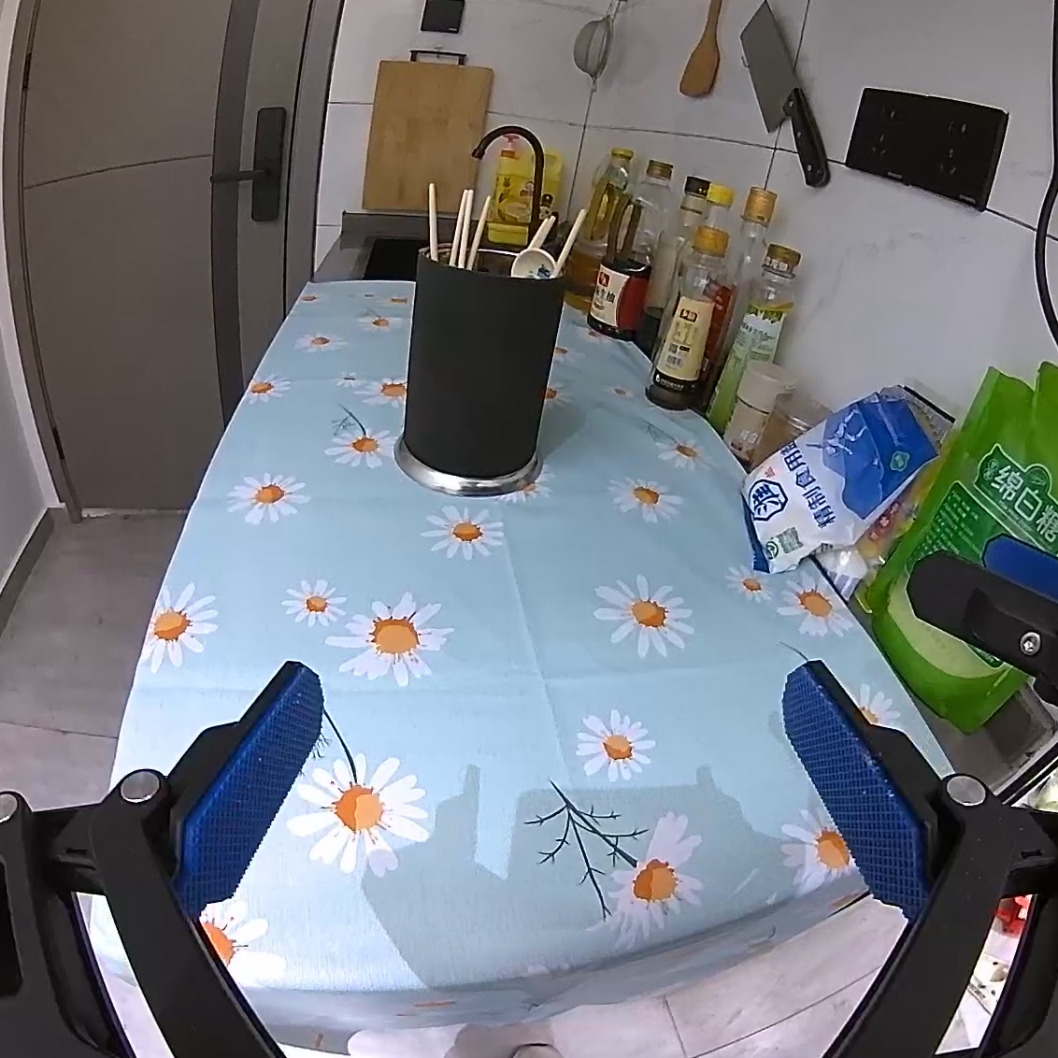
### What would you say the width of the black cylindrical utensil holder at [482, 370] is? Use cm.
10.0cm

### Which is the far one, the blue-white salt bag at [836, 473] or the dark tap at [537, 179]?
the dark tap

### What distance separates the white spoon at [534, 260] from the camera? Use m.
0.398m

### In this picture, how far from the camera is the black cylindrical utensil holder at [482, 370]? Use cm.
37.5cm

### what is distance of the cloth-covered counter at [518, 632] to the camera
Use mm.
324mm

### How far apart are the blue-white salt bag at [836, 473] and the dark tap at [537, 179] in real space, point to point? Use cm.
95.8cm

